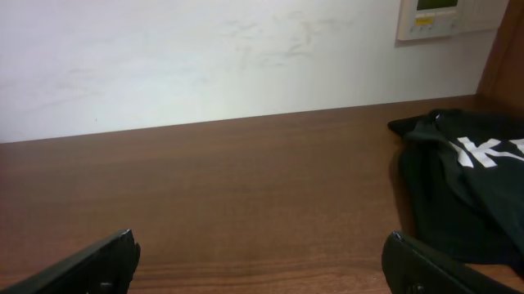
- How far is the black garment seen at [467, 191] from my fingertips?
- Estimated at 34.9 cm.
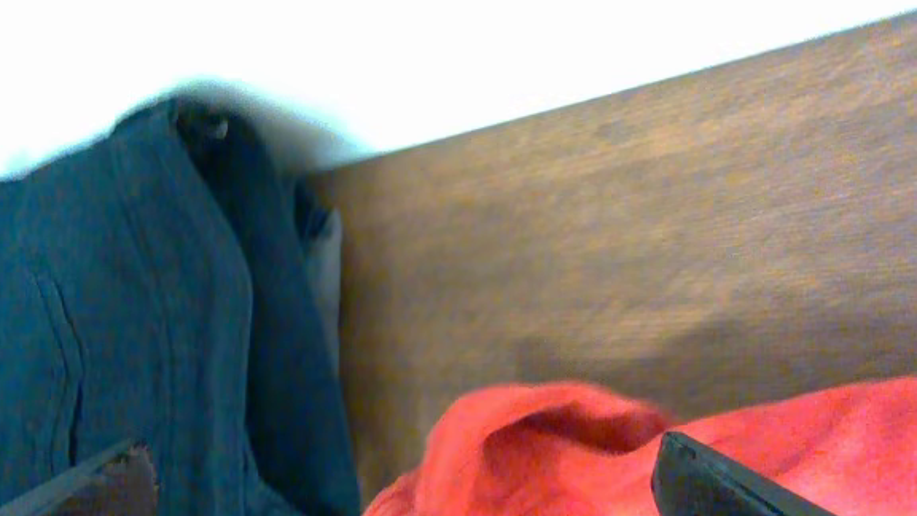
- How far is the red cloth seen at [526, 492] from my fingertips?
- Estimated at 6.2 cm.
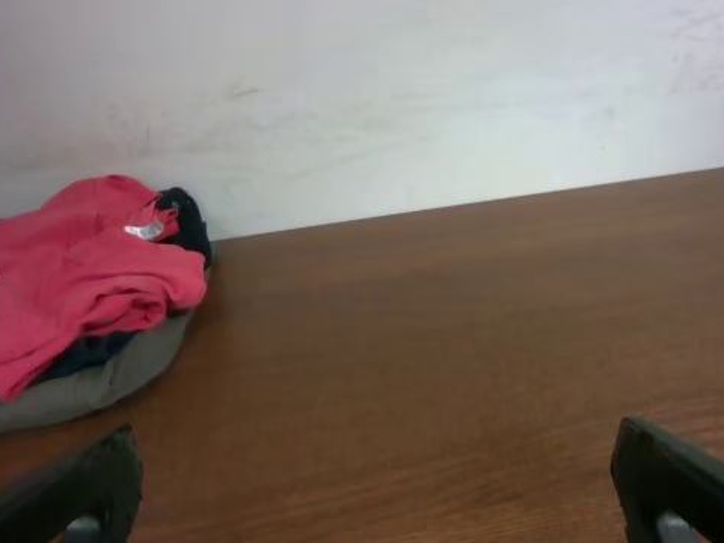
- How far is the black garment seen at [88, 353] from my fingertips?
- Estimated at 33.0 cm.
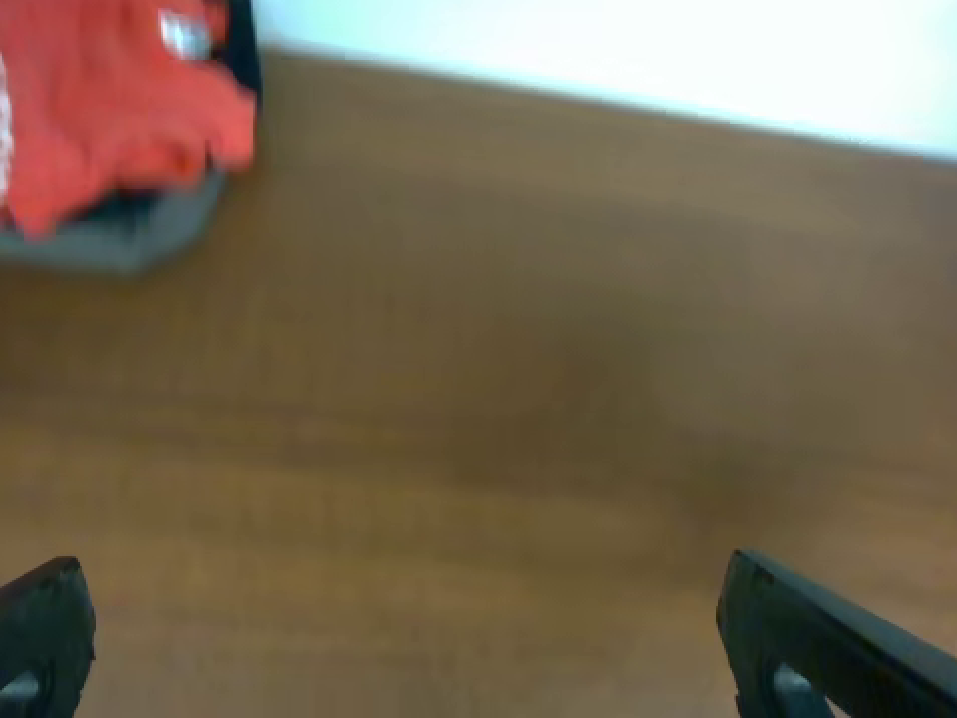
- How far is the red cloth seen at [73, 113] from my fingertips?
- Estimated at 44.2 cm.
